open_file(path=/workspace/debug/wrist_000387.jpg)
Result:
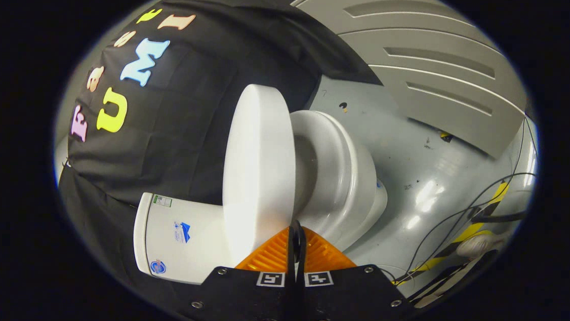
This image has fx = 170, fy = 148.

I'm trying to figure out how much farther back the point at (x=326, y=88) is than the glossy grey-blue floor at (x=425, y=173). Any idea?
Around 51 cm.

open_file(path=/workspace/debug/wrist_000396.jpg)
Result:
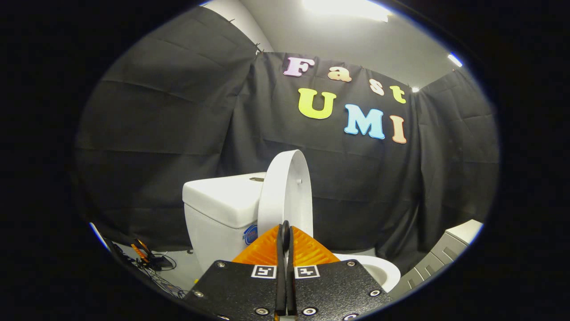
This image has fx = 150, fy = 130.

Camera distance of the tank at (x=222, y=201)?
Around 15 cm.

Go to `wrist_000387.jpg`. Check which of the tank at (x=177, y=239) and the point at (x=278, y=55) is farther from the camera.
The point at (x=278, y=55).

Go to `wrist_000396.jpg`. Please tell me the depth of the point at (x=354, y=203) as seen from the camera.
Around 105 cm.

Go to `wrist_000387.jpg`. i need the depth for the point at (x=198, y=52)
Around 71 cm.

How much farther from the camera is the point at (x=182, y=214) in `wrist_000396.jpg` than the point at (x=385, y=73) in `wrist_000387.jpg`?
38 cm.

